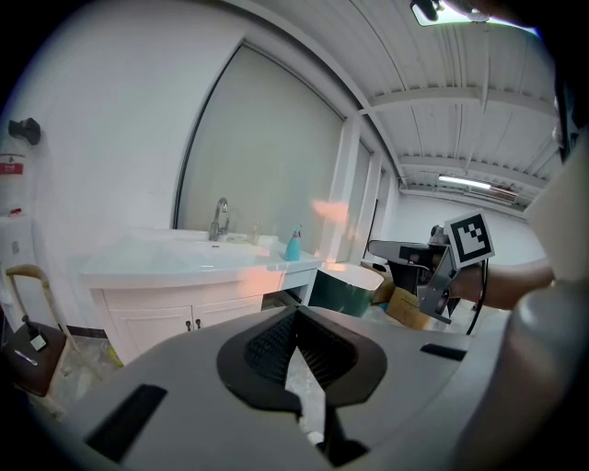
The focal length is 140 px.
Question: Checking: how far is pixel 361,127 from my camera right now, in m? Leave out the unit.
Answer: 1.756

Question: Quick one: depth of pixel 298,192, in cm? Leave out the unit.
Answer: 141.2

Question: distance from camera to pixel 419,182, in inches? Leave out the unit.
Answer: 129.4

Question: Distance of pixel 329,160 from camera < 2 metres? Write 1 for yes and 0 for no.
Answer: 1

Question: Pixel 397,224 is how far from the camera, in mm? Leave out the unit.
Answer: 3695

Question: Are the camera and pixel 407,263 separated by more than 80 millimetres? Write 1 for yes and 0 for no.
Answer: 1

